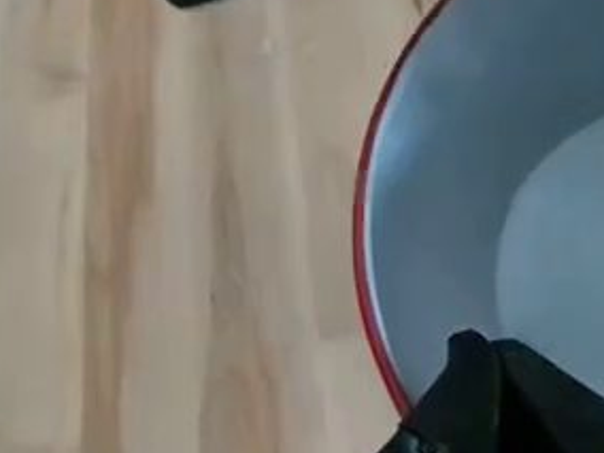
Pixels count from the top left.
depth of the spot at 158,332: 256 millimetres
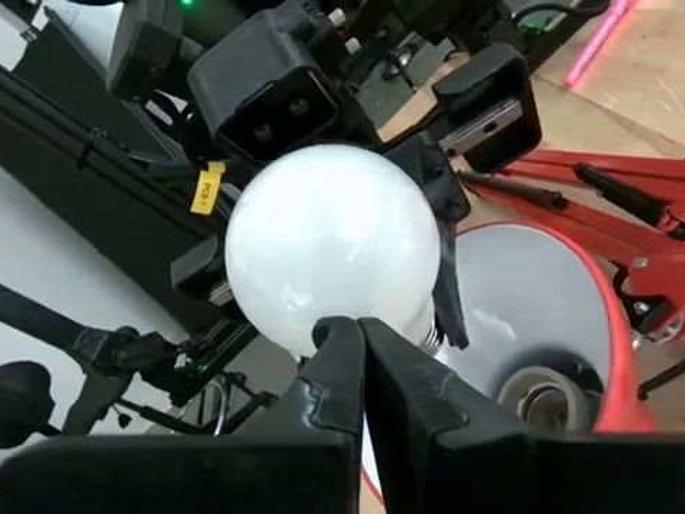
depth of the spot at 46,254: 2523 millimetres
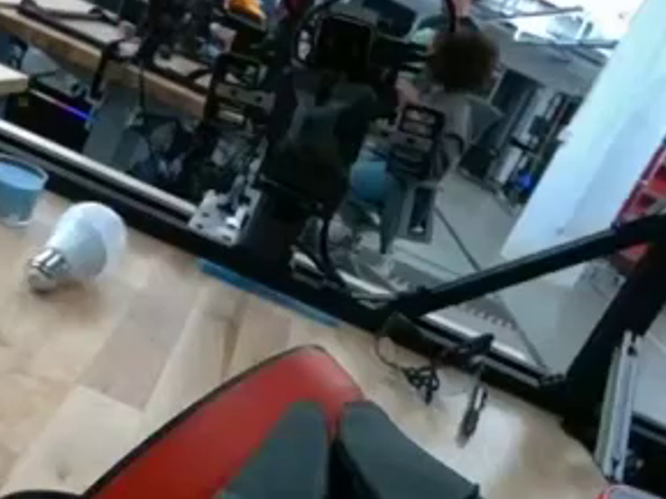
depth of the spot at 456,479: 77 millimetres
